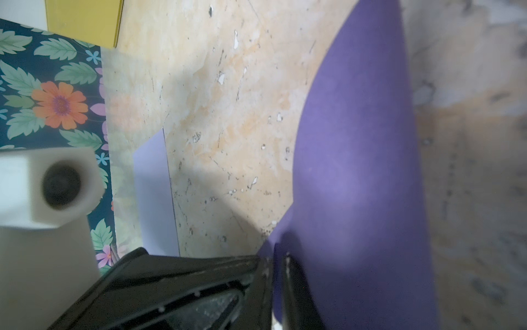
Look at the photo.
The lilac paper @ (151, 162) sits 22 cm from the gripper's fingertips.
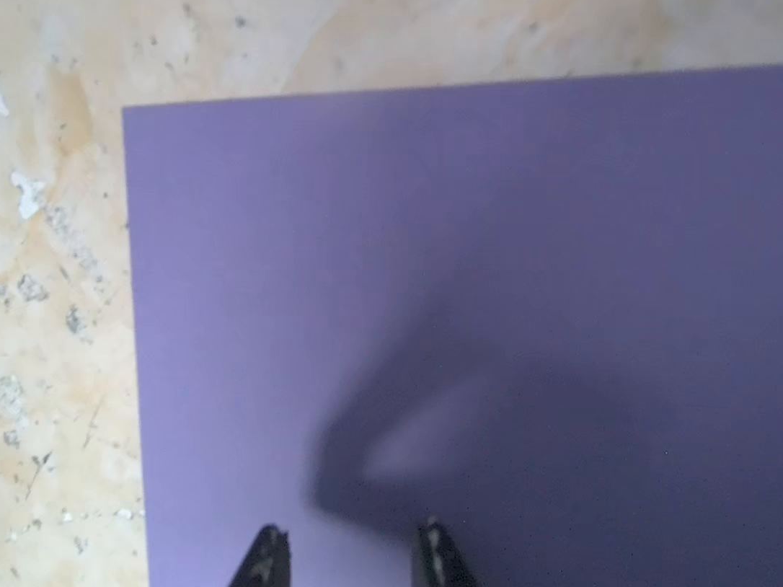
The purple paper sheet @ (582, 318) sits 6 cm from the gripper's fingertips.
